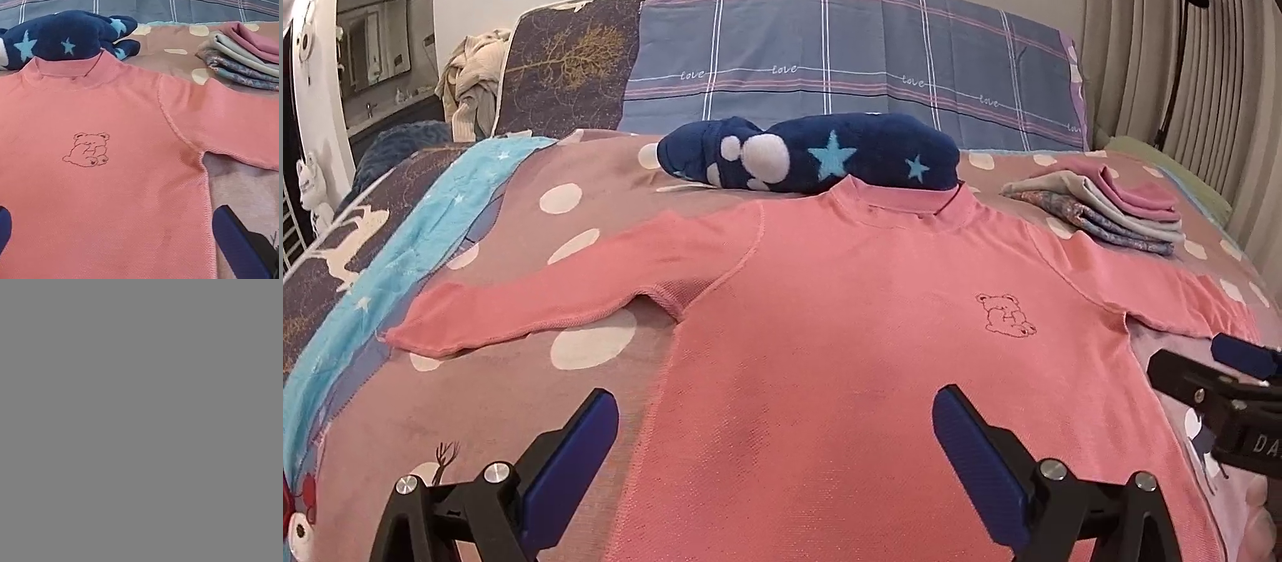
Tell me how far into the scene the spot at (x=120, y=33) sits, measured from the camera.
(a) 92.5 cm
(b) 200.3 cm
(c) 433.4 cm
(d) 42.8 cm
(d)
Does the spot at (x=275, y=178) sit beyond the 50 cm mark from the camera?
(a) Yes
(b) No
(b)
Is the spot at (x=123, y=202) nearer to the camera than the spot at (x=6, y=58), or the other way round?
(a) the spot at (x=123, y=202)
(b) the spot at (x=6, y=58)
(a)
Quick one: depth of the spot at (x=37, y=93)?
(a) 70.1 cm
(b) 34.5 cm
(b)
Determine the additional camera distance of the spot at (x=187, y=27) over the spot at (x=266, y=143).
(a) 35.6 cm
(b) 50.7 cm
(b)
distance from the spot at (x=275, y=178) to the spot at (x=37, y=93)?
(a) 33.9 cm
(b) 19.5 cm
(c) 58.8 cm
(a)
